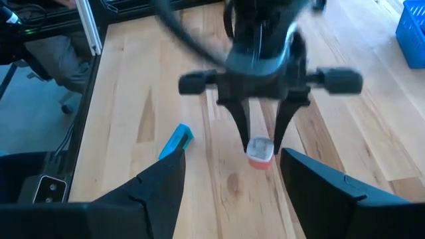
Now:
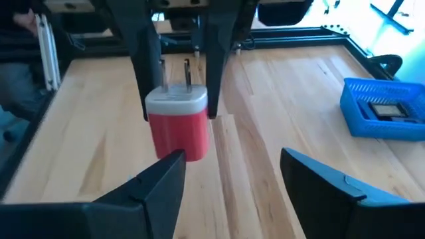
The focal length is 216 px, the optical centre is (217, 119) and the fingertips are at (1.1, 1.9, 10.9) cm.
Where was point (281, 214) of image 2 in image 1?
[330, 150]
